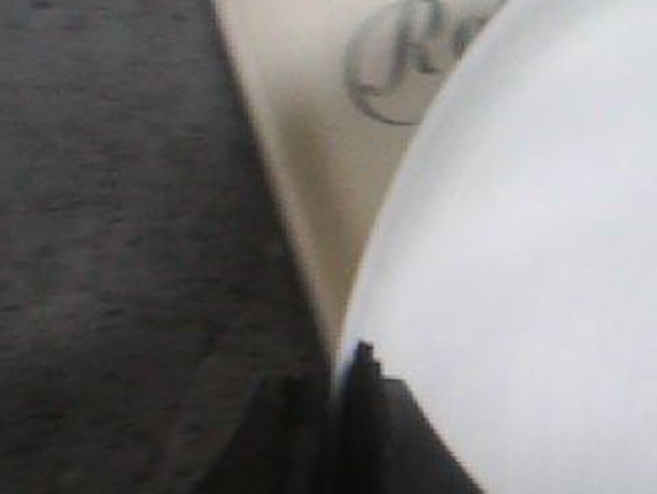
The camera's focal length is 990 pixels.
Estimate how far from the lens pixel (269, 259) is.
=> 22.3 cm
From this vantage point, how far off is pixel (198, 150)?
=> 22.7 cm
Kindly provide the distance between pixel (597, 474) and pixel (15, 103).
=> 14.4 cm
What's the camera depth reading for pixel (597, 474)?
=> 17.2 cm
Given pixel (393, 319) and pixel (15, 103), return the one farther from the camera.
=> pixel (15, 103)
